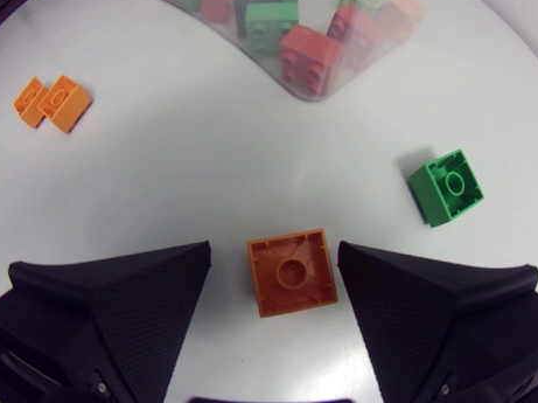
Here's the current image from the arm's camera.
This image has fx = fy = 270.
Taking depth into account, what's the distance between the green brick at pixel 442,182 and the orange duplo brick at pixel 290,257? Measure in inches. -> 3.5
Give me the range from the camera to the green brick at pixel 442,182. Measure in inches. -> 4.7
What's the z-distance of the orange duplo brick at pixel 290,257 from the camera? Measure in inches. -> 4.0
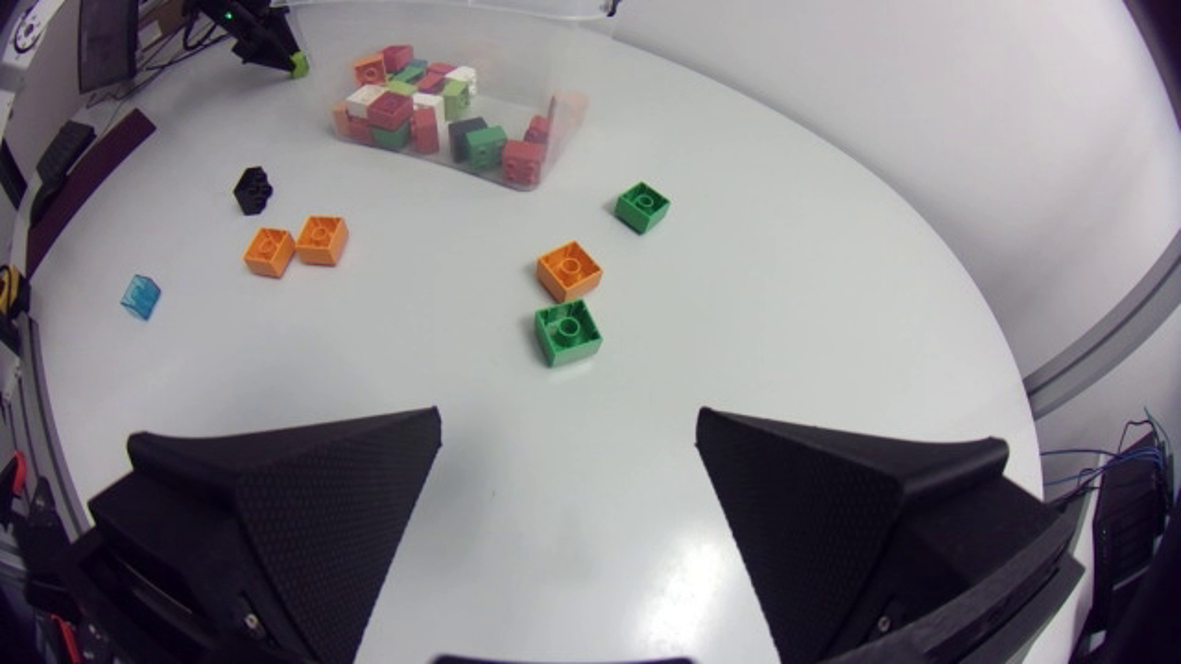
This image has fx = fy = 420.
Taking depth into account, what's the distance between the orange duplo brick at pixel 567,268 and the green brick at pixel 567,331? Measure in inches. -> 1.8
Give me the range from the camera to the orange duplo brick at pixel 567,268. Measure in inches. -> 11.3
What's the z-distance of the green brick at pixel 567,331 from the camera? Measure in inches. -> 10.5
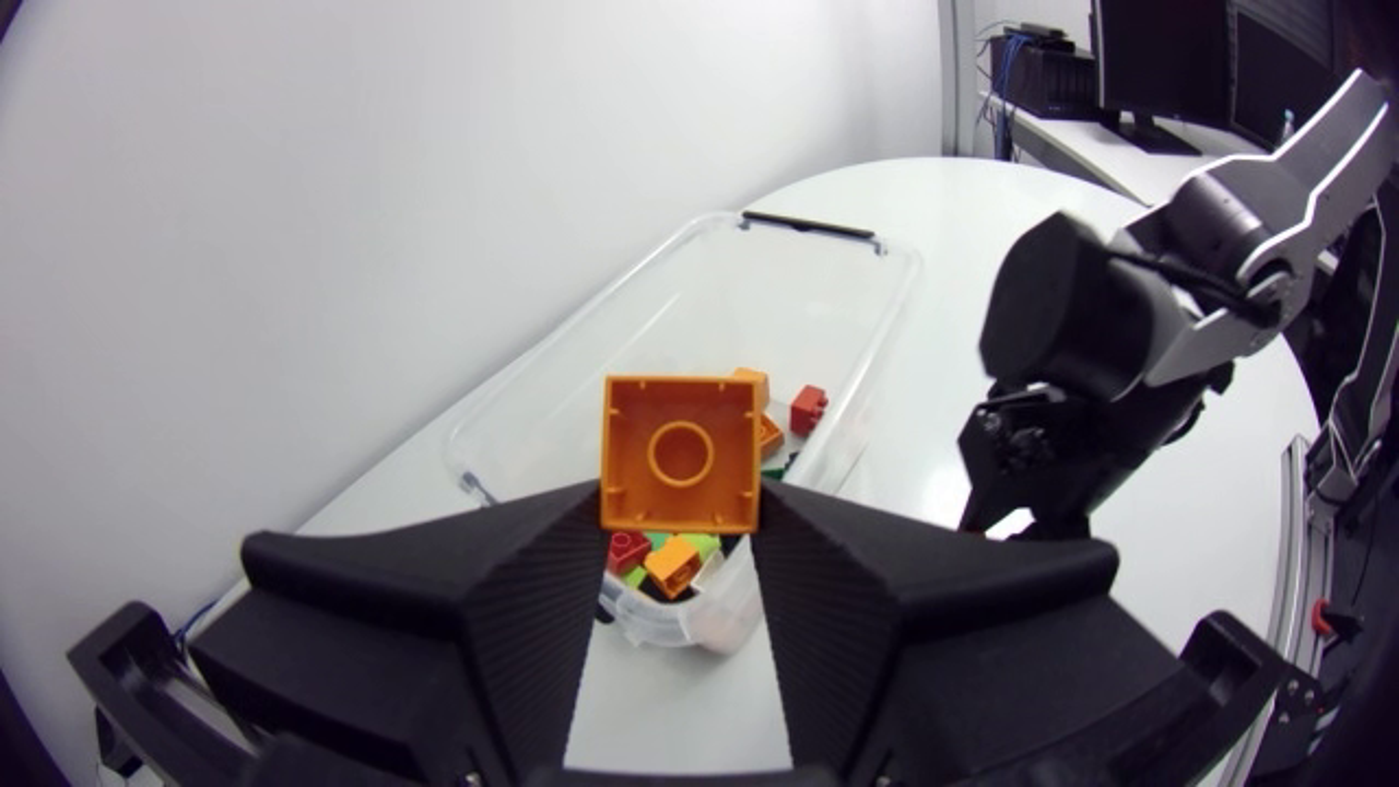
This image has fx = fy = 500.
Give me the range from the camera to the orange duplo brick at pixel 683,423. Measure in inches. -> 3.9
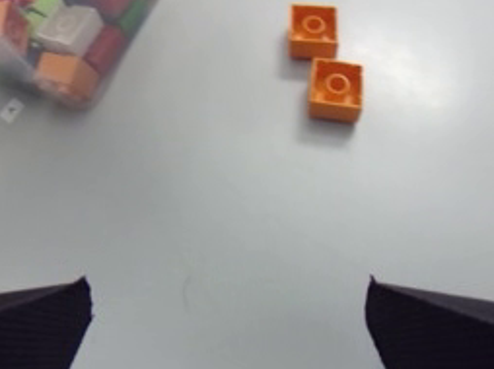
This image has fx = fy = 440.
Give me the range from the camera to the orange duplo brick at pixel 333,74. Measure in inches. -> 10.1
